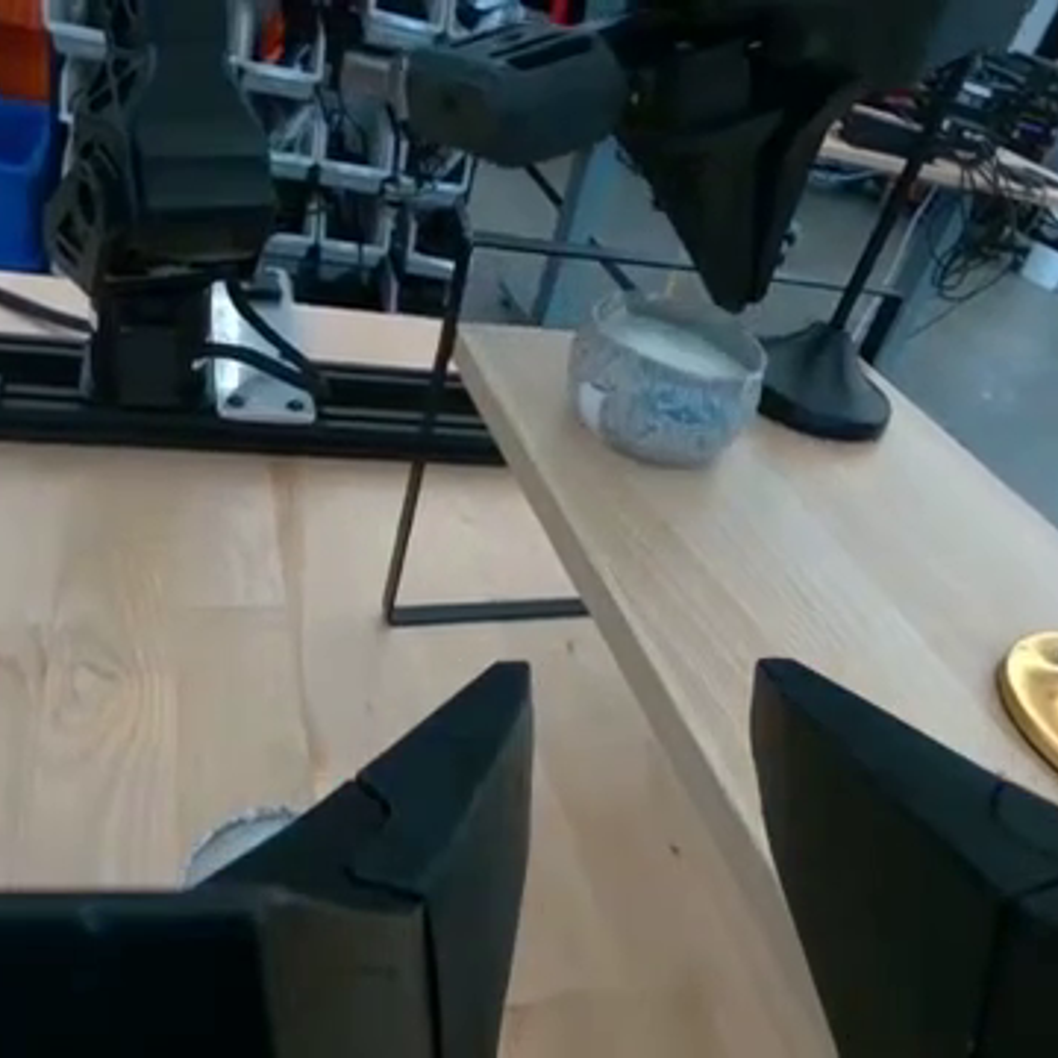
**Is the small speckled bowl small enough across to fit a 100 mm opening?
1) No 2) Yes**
2) Yes

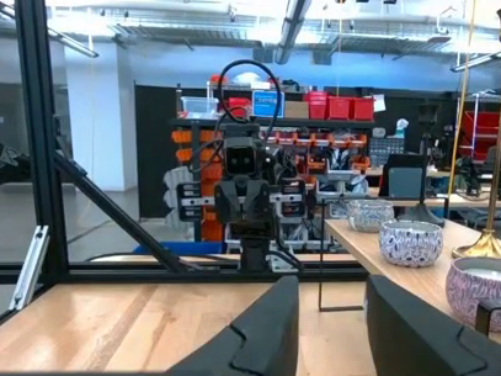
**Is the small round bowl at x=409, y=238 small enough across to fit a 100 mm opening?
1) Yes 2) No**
1) Yes

